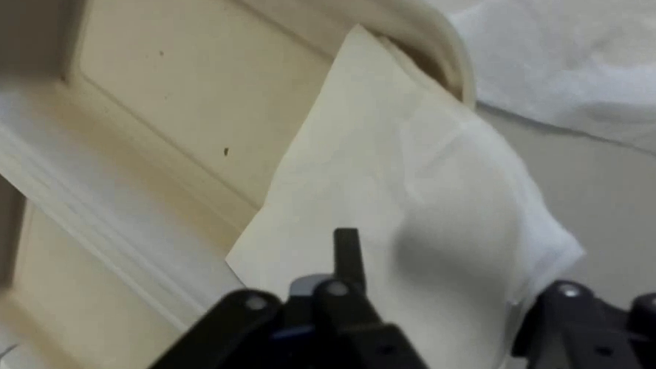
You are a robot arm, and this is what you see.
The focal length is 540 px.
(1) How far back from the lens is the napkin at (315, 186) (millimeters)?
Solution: 214 mm from the camera.
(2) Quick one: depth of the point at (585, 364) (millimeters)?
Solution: Approximately 92 mm.
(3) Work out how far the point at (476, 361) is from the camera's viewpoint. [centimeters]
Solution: 15.8 cm or so.
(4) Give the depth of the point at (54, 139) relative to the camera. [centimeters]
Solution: The camera is 27.7 cm from the point at (54, 139).
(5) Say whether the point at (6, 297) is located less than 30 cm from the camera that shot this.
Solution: No.
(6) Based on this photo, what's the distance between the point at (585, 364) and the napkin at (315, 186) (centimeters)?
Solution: 13.5 cm or so.
